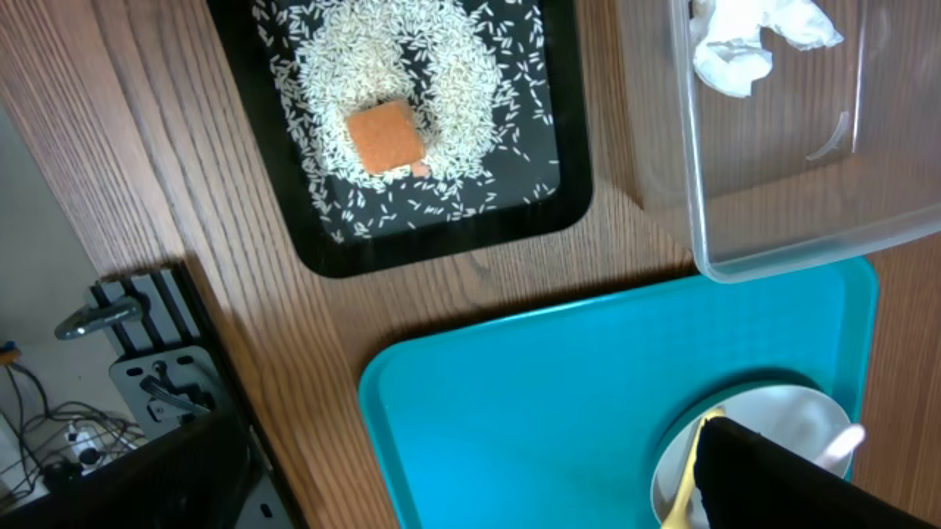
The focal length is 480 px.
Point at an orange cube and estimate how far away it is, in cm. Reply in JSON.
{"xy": [390, 147], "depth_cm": 28.4}
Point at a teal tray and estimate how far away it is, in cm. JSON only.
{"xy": [524, 404], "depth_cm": 39.3}
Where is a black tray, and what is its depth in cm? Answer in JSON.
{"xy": [355, 257], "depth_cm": 32.5}
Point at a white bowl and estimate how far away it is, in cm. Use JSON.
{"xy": [791, 413], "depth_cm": 41.4}
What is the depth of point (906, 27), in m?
0.307
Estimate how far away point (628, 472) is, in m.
0.431
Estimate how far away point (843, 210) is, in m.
0.352
